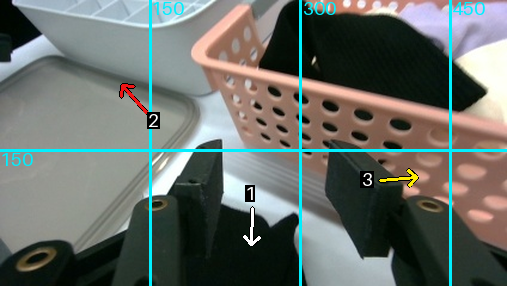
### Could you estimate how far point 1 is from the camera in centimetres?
15.5 centimetres

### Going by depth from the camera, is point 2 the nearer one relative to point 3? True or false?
false

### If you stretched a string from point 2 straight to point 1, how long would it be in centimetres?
23.7 centimetres

